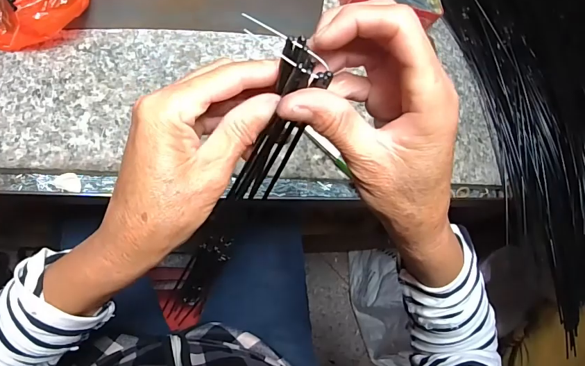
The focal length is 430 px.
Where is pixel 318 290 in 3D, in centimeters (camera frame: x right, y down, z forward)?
(8.2, 29.7, 117.3)

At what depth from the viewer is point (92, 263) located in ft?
0.635

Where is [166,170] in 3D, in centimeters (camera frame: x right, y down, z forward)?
(-5.6, -0.6, 18.6)

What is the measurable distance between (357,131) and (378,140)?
0.036 feet

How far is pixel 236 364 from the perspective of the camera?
13.53 inches

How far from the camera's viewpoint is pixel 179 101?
7.40 inches

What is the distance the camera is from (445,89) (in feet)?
0.571

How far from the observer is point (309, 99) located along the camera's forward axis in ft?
0.579

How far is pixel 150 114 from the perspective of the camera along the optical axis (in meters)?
0.185

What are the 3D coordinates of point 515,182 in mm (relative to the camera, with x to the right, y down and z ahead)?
(295, 1, 500)

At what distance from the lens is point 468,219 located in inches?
37.94

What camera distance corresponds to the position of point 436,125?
0.179 m

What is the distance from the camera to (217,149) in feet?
0.662
